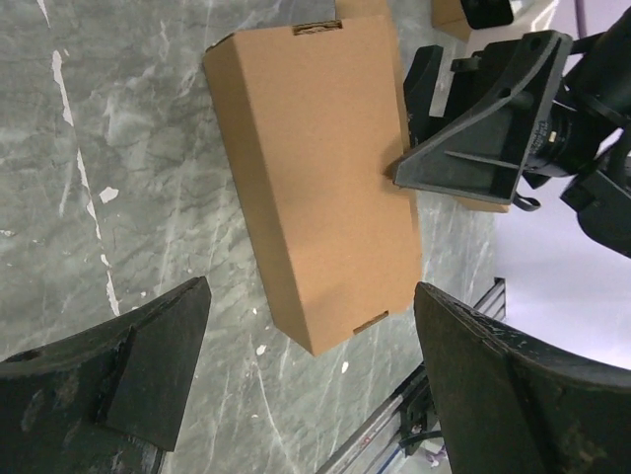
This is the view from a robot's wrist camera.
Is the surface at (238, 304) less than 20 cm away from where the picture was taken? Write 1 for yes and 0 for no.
0
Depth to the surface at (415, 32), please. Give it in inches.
around 15.5 in
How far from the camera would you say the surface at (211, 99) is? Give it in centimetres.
around 21.7 cm
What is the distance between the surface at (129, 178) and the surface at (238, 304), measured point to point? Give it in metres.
around 0.102 m
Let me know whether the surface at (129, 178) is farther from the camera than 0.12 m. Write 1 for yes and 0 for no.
1
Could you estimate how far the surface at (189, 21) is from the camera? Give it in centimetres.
around 20.8 cm
